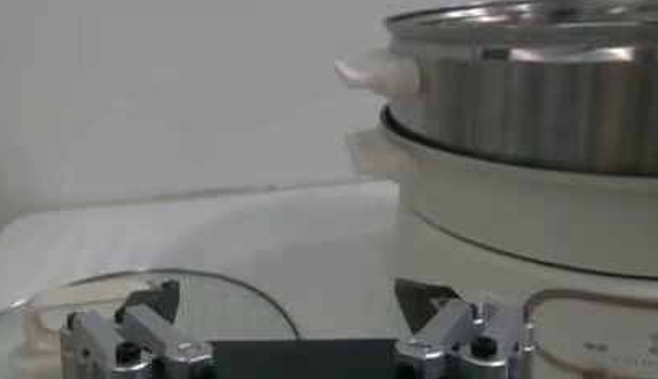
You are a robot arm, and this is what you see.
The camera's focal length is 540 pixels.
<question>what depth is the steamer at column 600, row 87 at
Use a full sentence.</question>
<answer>The steamer at column 600, row 87 lies at roughly 267 millimeters from the camera.</answer>
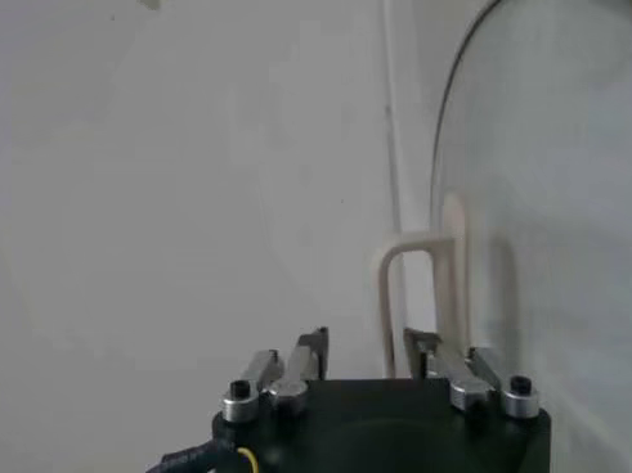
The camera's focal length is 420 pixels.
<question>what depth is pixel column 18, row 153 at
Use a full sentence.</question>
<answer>Pixel column 18, row 153 lies at roughly 541 millimeters from the camera.</answer>
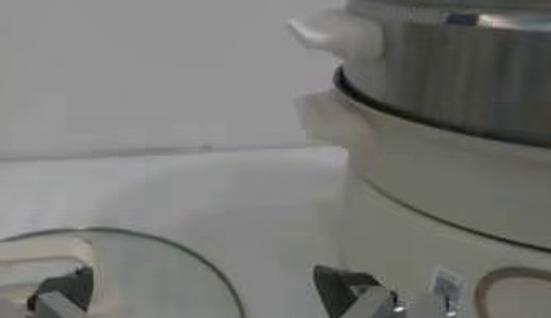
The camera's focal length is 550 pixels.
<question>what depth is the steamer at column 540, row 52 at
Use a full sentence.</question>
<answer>The steamer at column 540, row 52 lies at roughly 276 millimeters from the camera.</answer>
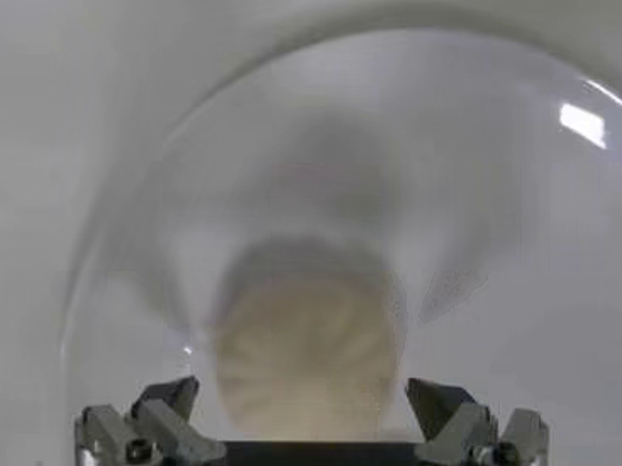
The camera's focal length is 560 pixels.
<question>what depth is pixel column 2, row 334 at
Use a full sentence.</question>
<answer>Pixel column 2, row 334 lies at roughly 244 millimeters from the camera.</answer>
